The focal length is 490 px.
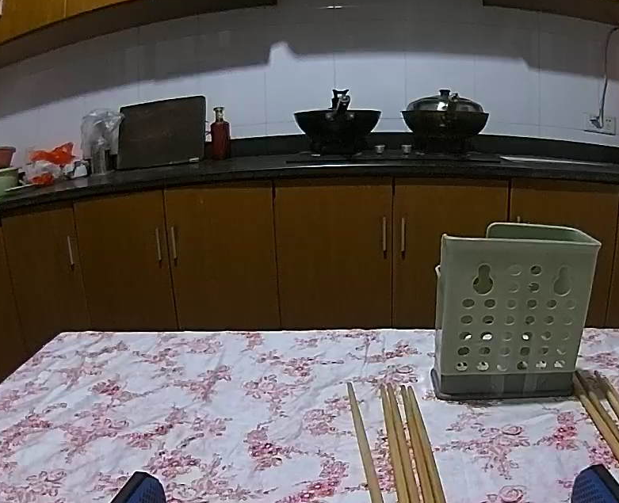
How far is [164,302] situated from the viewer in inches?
66.10

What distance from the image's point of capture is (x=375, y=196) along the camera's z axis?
152.9 cm

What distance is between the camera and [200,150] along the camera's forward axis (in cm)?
206.4

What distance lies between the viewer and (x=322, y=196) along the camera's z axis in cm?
154.7

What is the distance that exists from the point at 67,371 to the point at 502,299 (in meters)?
0.444

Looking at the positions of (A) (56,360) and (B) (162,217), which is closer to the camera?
(A) (56,360)

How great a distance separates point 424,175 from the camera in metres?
1.501

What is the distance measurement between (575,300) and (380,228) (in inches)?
46.98

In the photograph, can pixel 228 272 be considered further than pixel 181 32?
No

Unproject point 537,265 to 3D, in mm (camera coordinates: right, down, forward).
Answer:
(180, 7, 359)

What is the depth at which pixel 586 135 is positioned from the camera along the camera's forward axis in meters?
1.917

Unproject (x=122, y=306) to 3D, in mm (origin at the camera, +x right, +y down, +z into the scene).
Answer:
(-690, 182, 1701)

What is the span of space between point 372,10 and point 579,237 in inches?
73.08

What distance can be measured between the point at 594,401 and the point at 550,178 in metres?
1.279

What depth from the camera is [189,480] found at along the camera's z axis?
30.5 cm

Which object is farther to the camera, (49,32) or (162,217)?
(49,32)

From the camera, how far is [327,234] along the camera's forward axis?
157.0 centimetres

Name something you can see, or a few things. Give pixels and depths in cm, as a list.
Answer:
- table (181, 405): 40.4 cm
- pale green perforated utensil holder (510, 318): 37.4 cm
